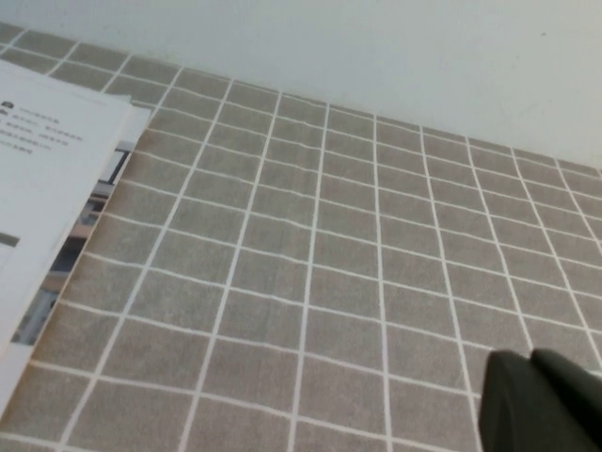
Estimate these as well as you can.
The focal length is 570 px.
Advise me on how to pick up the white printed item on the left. Grip it gently by an edge and lift slowly so it doesn't crease or tear.
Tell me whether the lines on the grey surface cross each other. Yes, they form a grid.
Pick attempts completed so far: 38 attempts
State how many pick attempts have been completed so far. 38 pick attempts have been completed so far.
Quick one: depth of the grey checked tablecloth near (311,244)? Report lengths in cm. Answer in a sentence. I'd say 38.9 centimetres.
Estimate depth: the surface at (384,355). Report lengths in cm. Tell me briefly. 32.7 centimetres.
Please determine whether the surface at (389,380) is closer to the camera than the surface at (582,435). no
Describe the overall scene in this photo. A grey surface marked with a grid of pale lines fills most of the view, with a plain light area behind it. White printed paper or a booklet lies at the left edge, with a darker printed strip showing beside it. A blurry dark shape pokes in at the lower right corner.
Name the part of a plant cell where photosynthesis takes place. The chloroplast.
